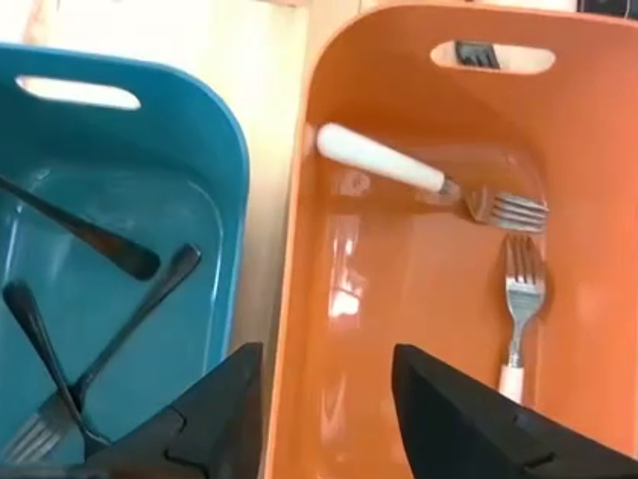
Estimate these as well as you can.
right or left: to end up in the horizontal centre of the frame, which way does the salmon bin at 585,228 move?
left
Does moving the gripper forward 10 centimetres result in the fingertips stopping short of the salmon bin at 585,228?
Yep
